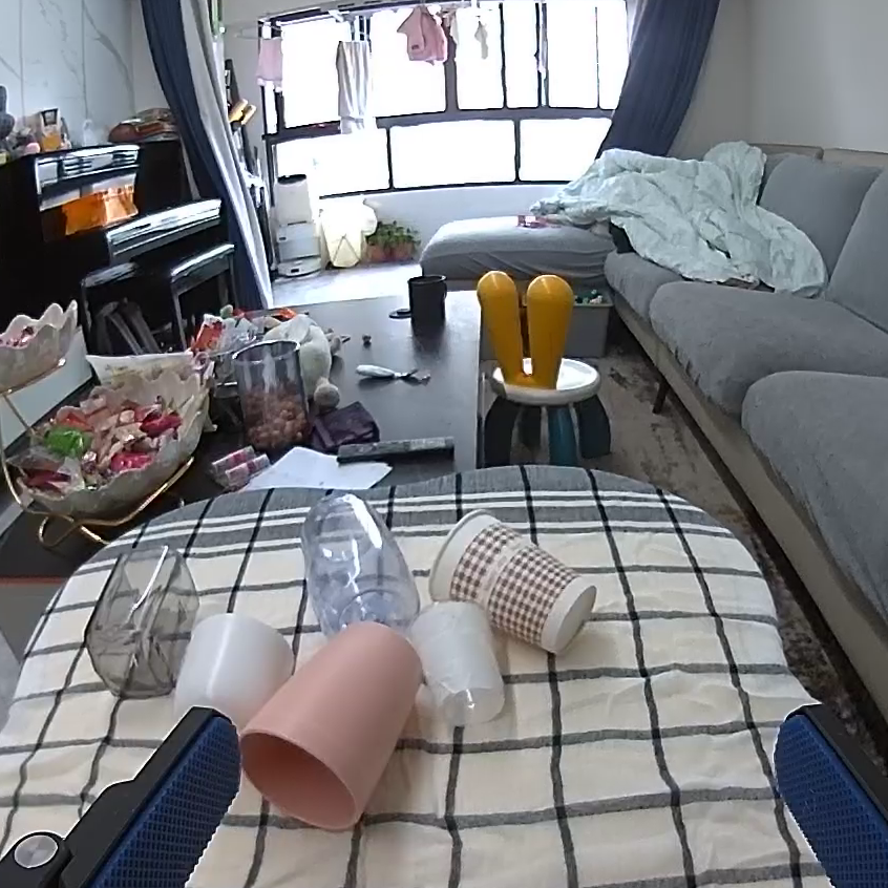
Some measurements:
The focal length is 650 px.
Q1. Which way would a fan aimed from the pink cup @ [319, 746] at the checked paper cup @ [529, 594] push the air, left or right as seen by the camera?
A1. right

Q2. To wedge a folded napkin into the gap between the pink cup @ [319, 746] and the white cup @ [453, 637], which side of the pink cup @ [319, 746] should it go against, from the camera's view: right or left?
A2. right

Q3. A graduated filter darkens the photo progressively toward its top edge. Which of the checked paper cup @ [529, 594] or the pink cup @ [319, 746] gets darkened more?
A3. the checked paper cup

